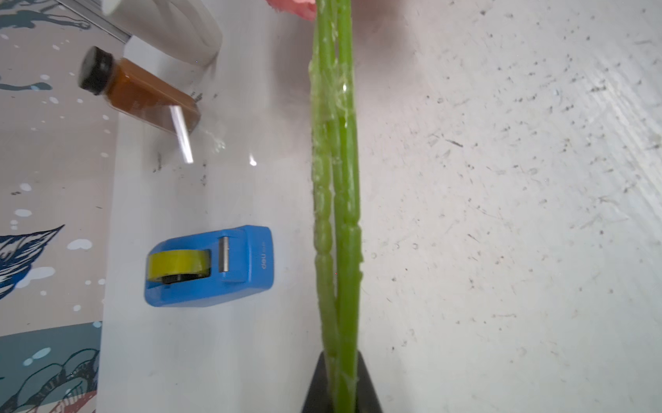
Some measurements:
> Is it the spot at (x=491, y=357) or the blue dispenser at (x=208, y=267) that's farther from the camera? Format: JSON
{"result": "blue dispenser at (x=208, y=267)"}
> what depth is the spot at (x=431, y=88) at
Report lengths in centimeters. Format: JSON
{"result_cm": 18.5}
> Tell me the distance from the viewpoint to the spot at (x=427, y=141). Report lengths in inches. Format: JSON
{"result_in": 7.1}
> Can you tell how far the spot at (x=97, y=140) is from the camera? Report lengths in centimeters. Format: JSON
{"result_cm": 50.3}
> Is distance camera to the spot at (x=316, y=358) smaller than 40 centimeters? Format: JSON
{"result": true}
